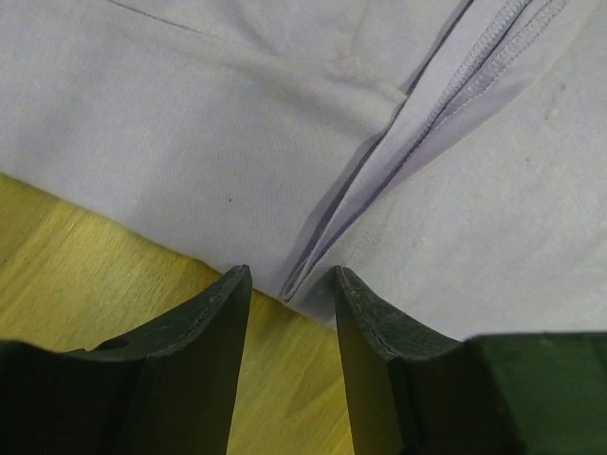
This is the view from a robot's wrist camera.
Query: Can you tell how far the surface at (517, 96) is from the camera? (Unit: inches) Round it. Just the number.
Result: 7
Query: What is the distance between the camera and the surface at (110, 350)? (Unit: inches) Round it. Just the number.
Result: 3
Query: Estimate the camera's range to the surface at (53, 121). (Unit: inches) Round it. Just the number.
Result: 5
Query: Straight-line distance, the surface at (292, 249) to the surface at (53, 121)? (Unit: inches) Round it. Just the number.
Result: 4
